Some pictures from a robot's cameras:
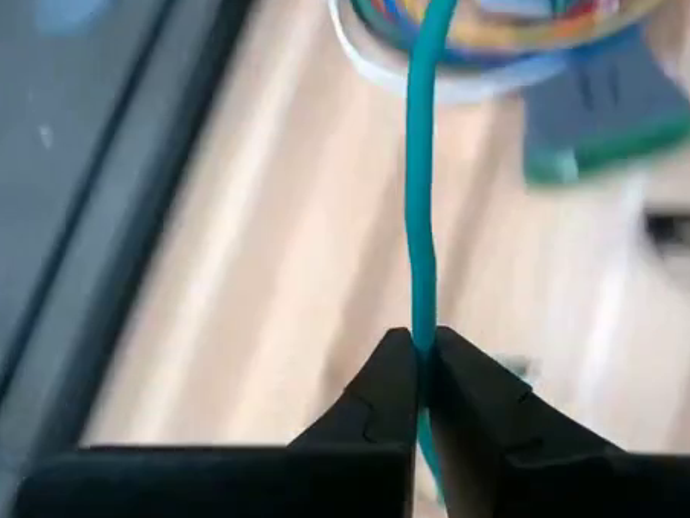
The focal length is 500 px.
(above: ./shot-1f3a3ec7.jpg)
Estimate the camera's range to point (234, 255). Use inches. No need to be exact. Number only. 12
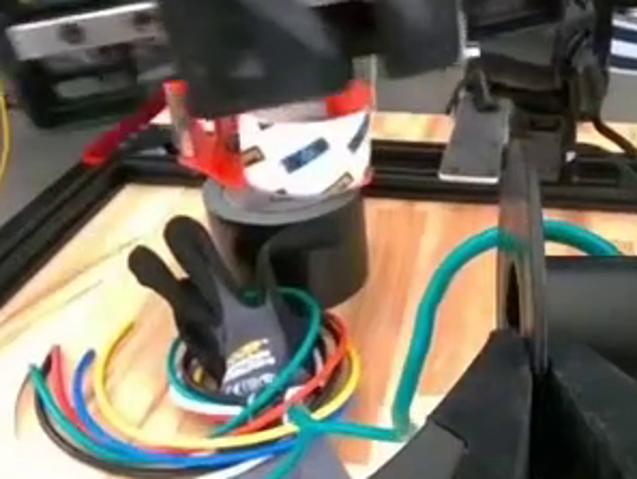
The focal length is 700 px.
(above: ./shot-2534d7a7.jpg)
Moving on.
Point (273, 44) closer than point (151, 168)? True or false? true
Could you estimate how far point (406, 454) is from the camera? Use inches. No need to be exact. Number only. 3
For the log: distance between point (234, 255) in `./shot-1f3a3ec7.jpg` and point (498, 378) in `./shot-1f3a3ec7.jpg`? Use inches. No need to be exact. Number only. 10
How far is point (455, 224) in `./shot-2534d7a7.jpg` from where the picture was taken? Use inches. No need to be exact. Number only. 22
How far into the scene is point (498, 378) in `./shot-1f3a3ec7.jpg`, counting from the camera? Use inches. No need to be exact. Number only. 3
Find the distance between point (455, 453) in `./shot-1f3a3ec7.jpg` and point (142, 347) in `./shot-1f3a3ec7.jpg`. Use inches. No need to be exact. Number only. 11
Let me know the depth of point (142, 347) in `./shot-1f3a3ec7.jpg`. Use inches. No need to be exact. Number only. 12
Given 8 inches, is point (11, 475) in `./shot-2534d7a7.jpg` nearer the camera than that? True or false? false
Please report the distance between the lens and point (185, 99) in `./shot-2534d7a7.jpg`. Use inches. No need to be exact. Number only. 9
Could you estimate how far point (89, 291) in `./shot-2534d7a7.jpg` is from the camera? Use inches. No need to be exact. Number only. 20
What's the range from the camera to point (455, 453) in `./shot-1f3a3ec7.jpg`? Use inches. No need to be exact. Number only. 3
